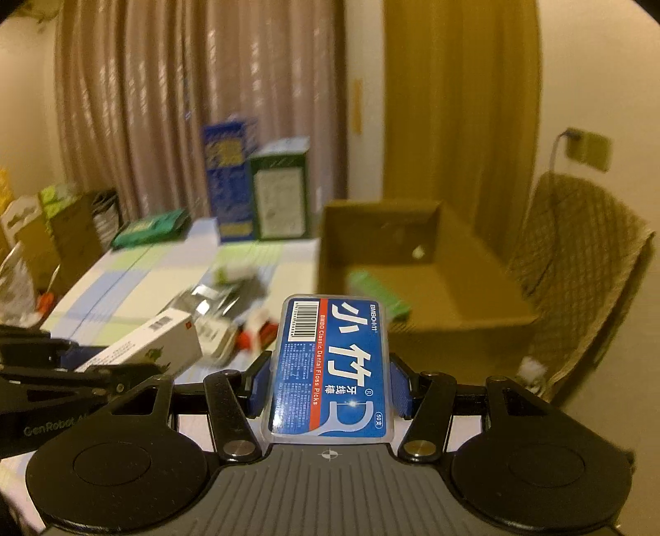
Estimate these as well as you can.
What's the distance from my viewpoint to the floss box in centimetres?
approx. 10.5 centimeters
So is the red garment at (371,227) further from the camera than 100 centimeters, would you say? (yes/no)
no red garment in view
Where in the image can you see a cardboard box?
(371,231)
